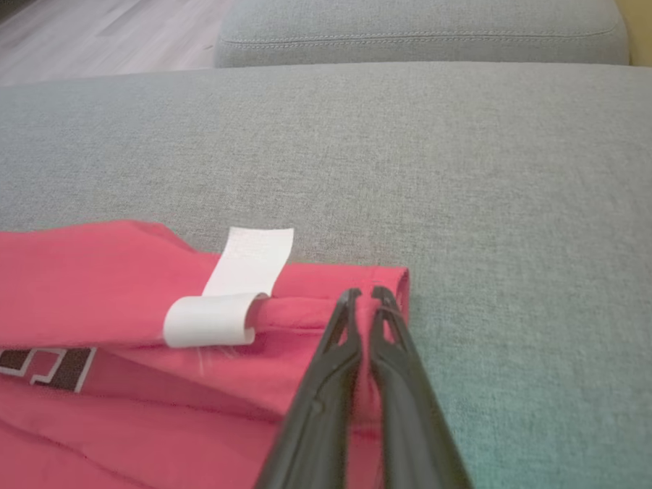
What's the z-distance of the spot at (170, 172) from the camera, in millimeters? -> About 242 millimeters from the camera.
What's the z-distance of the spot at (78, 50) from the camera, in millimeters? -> About 1501 millimeters from the camera.
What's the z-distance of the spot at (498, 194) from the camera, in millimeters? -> About 192 millimeters from the camera.
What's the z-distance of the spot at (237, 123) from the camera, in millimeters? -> About 270 millimeters from the camera.
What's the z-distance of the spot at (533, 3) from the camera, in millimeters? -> About 411 millimeters from the camera.
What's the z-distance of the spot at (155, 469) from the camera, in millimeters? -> About 124 millimeters from the camera.
